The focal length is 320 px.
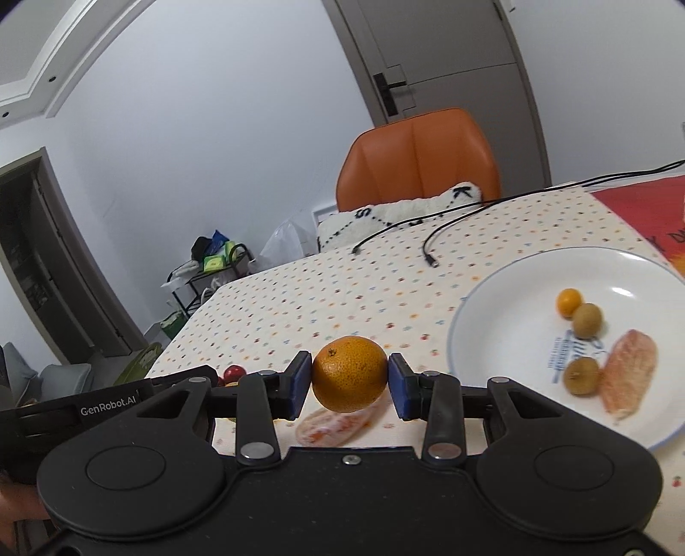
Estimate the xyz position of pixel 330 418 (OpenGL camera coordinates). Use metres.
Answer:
(-0.016, -0.098, -0.218)

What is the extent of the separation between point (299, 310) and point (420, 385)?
1.081 feet

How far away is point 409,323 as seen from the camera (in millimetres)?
311

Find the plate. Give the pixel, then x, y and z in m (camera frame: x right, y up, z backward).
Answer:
(492, 308), at (0.115, -0.021, -0.245)

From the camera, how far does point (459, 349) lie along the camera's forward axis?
0.690ft

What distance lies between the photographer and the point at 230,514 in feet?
0.13

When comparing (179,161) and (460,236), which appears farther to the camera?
(179,161)

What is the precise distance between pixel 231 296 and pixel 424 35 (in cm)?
153.1

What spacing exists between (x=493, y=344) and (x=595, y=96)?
116.5 centimetres

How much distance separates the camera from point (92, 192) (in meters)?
1.90

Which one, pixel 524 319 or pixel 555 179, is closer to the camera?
pixel 524 319

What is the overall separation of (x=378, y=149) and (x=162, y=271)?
207.2cm

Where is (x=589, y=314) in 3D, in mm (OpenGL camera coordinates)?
(175, -23, -188)

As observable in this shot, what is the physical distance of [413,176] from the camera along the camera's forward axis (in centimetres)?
85.7

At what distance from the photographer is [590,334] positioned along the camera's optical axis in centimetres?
18.8

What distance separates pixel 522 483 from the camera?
43 mm

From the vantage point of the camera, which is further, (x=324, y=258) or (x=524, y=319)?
(x=324, y=258)

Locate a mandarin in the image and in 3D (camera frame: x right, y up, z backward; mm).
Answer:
(350, 373), at (-1, -36, -124)

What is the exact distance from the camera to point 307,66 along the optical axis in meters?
1.38
